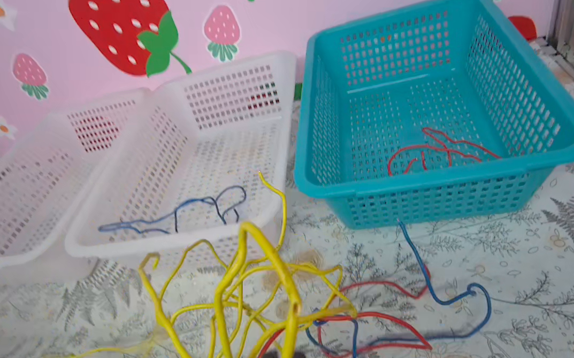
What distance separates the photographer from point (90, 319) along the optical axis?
46.3 cm

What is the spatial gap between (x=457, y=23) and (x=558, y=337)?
16.55 inches

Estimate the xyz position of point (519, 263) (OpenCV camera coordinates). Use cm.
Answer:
(22.5, 7.6, 35.0)

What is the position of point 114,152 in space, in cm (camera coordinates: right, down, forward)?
(-24.9, -3.7, 51.7)

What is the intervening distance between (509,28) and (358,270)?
0.328 metres

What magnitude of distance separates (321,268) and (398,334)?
0.346 feet

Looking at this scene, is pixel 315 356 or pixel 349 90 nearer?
pixel 315 356

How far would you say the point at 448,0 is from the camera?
0.529 meters

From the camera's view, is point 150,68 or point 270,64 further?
point 150,68

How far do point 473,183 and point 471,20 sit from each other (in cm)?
30.7

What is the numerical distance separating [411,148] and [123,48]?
21.21 inches

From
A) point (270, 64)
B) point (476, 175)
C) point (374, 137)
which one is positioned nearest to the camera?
point (476, 175)

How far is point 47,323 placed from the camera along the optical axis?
48.1 cm

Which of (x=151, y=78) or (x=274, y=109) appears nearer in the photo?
(x=274, y=109)

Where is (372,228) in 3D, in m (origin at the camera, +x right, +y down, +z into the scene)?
(0.101, 0.055, 0.425)

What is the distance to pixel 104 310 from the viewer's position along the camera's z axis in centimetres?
46.7

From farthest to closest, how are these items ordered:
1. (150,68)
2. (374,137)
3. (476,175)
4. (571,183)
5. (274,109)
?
(150,68), (274,109), (374,137), (571,183), (476,175)

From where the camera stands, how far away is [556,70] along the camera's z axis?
51.6 centimetres

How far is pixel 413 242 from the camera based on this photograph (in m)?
0.399

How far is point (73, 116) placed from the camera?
702 mm

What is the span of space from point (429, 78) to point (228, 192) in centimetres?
36.6

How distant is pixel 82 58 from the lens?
2.236ft

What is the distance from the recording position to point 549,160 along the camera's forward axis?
0.291 m
